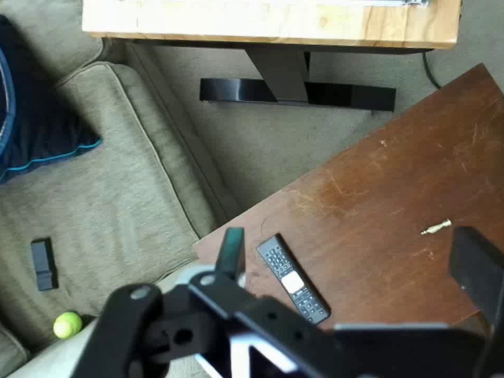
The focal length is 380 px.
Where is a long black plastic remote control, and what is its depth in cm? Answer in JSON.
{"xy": [293, 283], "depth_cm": 74.5}
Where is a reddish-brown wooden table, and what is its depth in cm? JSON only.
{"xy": [385, 184], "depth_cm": 73.5}
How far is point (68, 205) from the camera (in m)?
0.949
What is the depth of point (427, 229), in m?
0.727
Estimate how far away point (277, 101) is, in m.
1.189
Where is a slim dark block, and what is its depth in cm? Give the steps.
Location: (43, 264)
Endpoints: (39, 238), (49, 289)
Size in the image = √((49 − 39)² + (289 − 238)²) = 52 px
Actual size ≈ 12.8 cm
Distance = focal length × actual size / size in the image = 380 × 12.8 / 52 = 93.5 cm
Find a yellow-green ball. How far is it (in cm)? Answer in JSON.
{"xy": [67, 325], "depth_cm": 93.1}
